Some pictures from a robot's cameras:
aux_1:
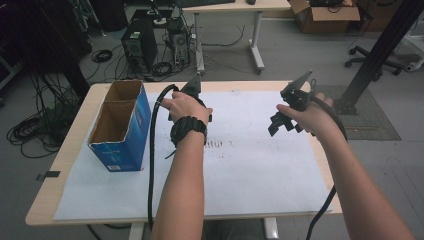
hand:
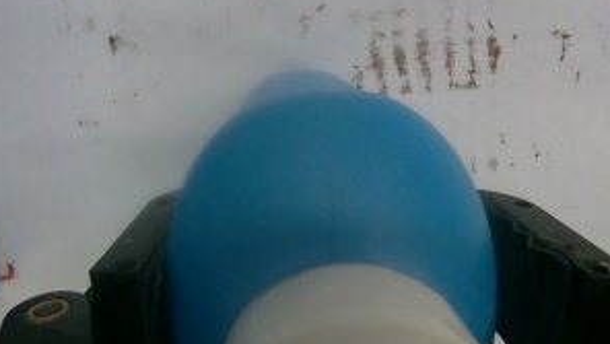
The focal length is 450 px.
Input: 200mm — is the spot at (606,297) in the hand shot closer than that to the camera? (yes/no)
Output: yes
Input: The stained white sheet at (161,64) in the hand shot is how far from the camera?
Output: 214mm
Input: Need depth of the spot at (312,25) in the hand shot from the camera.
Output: 214mm
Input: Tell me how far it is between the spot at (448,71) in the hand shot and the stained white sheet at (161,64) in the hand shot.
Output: 138mm
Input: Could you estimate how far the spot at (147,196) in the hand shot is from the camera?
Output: 227mm
